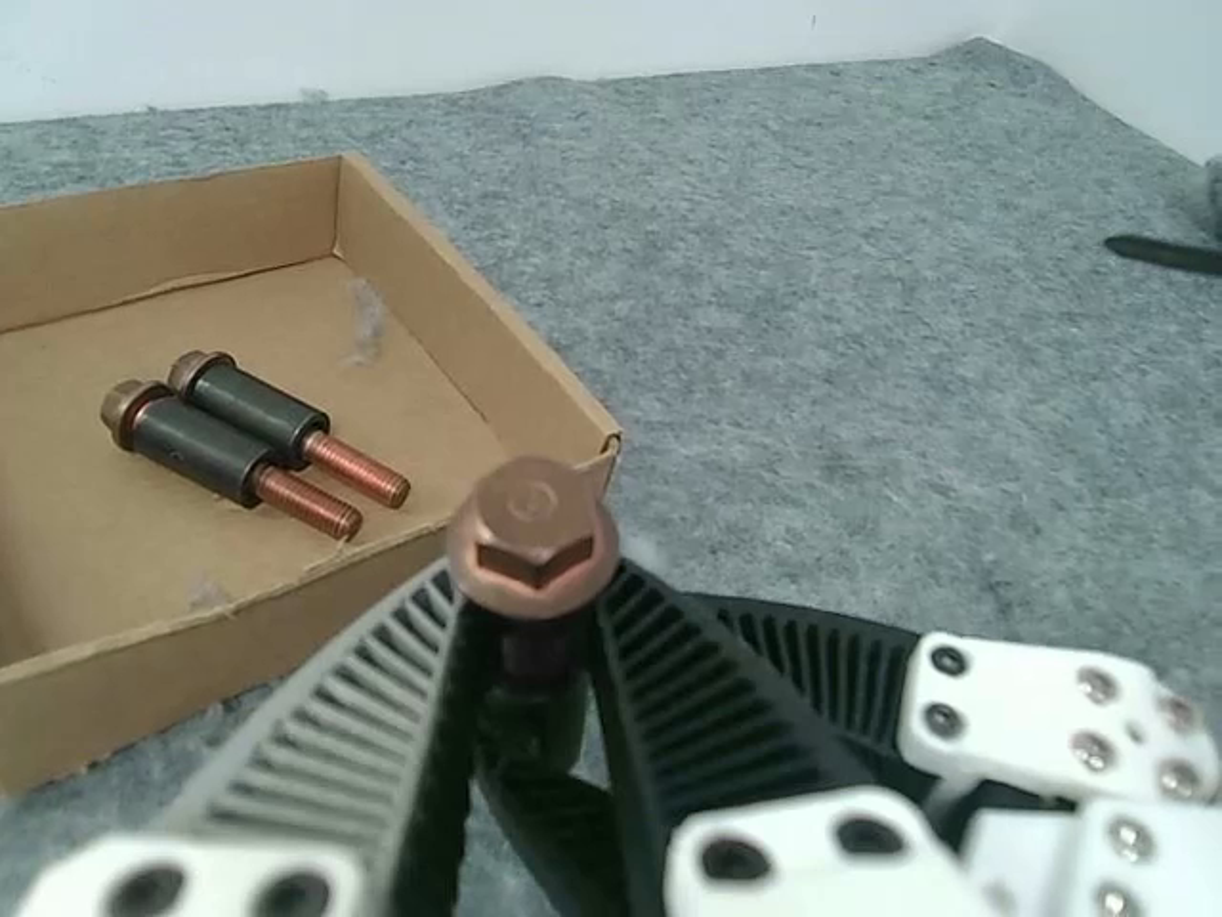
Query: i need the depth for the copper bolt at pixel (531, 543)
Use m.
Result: Depth: 0.102m.
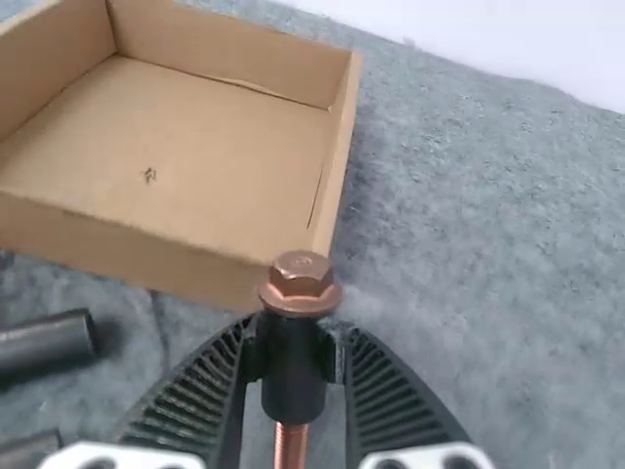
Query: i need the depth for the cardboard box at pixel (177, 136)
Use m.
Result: Depth: 0.228m.
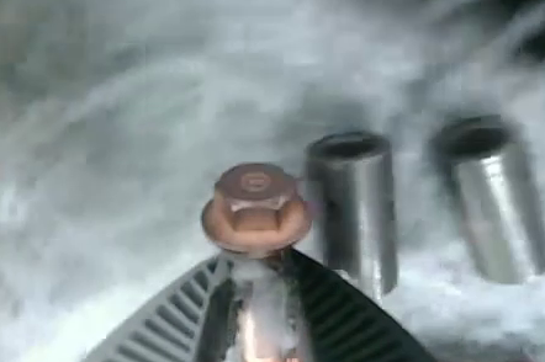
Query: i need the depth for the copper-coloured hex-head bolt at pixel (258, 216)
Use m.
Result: Depth: 0.106m.
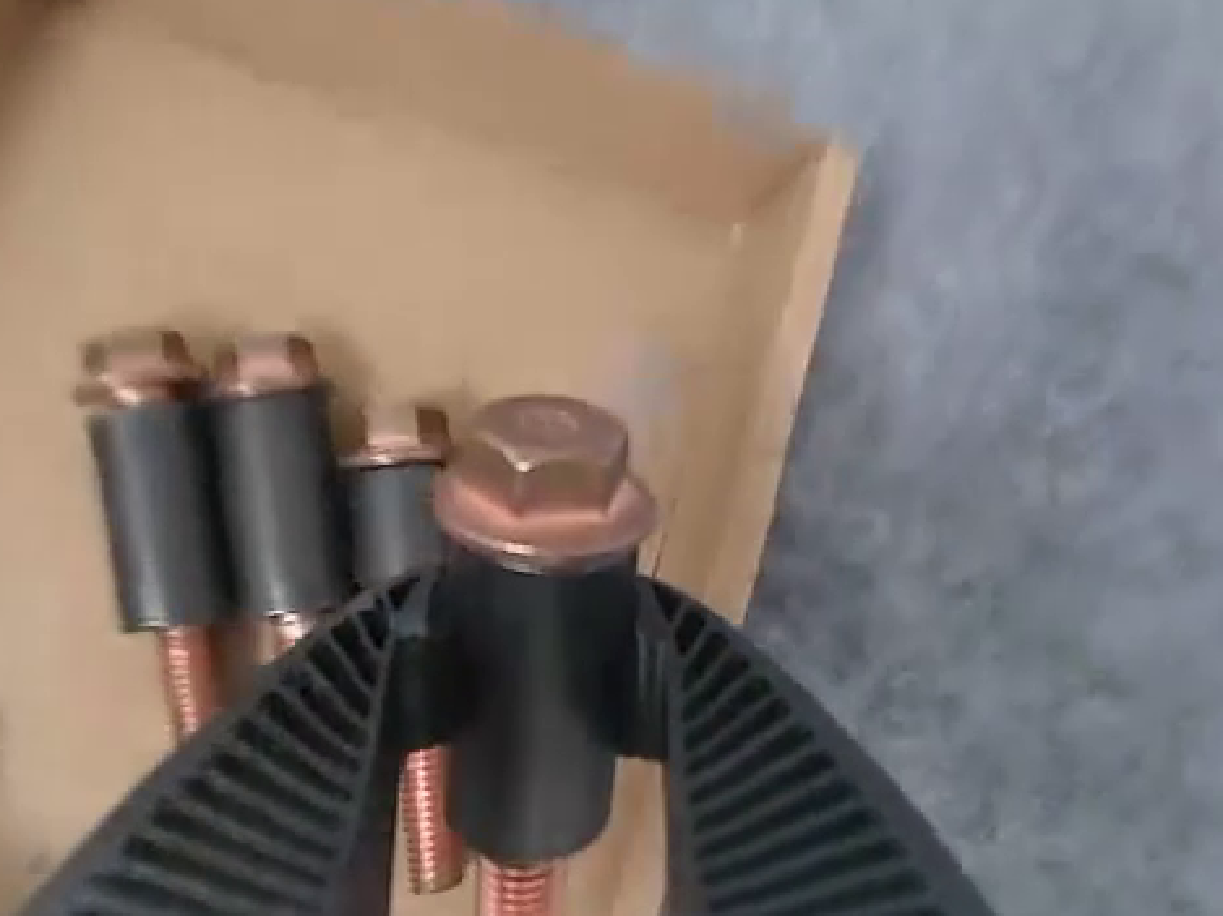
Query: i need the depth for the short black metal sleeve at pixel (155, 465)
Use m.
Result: Depth: 0.182m.
